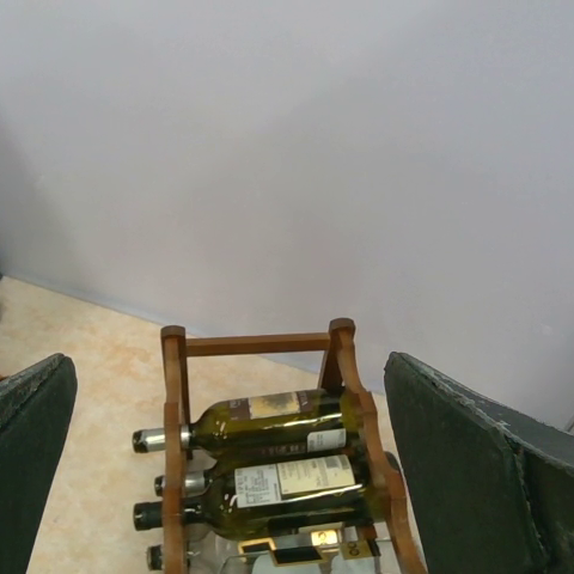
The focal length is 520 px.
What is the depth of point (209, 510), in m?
0.551
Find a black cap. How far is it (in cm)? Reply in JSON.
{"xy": [147, 517], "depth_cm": 55.6}
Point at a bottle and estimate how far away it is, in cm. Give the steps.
Location: (270, 499)
Endpoints: (279, 463), (287, 532)
Size in pixels = √((287 − 279)² + (532 − 463)²) = 69 px
Actual size ≈ 6.9 cm
Depth = focal length × actual size / size in pixels = 520 × 6.9 / 69 = 52.0 cm
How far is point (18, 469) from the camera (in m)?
0.108
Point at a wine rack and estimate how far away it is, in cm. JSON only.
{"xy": [334, 341], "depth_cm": 62.7}
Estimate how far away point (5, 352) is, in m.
0.931
